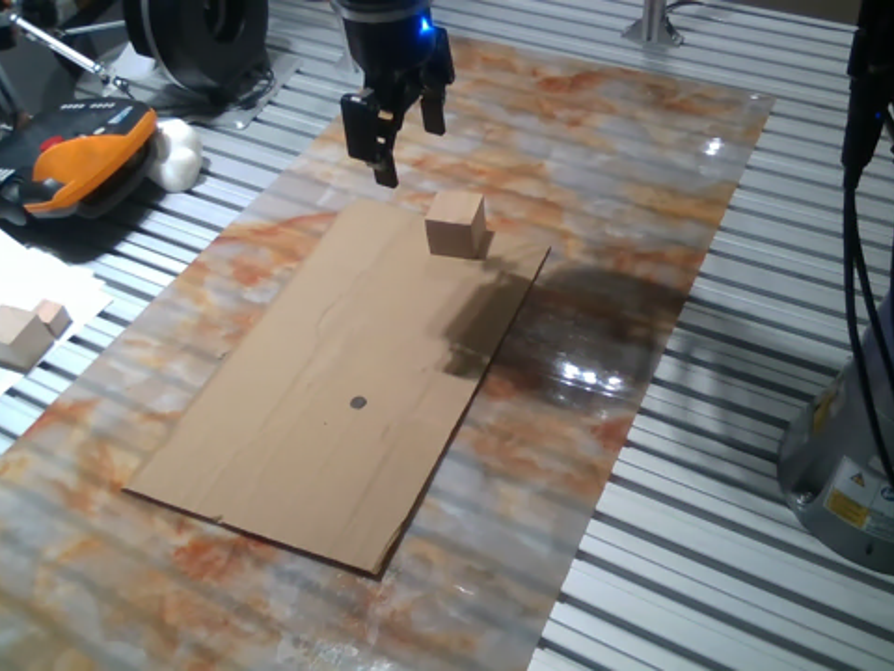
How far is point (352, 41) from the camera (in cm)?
71.9
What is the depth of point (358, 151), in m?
0.756
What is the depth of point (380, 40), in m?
0.704
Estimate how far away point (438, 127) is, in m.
0.853
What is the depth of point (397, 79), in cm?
75.0
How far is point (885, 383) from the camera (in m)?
0.676
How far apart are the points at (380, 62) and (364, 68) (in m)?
0.020
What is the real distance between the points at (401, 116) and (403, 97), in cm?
1.7
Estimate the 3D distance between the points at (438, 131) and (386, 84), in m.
0.124
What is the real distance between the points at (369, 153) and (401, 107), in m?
0.052
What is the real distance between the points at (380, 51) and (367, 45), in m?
0.012
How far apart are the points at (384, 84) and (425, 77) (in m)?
0.053
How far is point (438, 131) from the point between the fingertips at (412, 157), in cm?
4.4
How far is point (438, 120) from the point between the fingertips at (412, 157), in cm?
4.7
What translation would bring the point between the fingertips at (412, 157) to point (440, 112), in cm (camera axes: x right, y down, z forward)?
2.7, -4.4, 0.2
